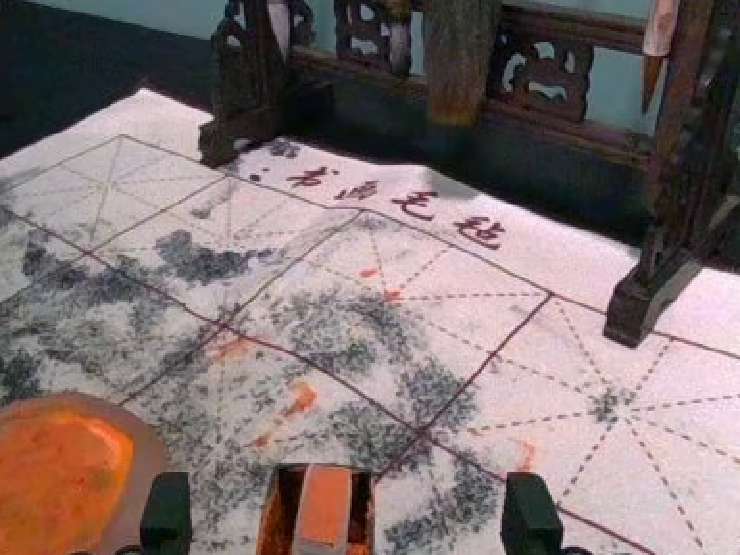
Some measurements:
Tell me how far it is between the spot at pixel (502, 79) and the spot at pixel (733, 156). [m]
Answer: 0.099
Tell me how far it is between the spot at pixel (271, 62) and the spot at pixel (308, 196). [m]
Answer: 0.088
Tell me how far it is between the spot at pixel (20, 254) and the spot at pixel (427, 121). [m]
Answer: 0.247
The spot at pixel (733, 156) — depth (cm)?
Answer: 31.5
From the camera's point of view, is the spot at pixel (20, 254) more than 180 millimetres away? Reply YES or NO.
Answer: YES.
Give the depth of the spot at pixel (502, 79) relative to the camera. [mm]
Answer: 339
